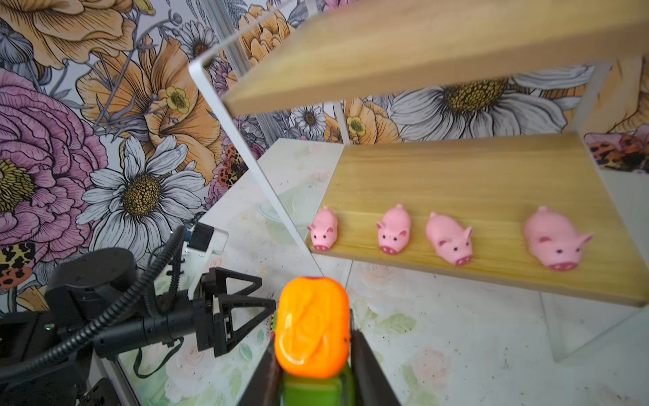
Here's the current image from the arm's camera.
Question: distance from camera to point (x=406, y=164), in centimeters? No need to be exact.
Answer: 32cm

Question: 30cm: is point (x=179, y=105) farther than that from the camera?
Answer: Yes

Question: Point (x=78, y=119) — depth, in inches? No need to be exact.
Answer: 19in

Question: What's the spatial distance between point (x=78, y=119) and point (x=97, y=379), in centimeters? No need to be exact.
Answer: 49cm

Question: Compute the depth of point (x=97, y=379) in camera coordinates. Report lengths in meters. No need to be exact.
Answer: 0.44m

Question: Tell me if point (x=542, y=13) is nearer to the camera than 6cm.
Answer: No

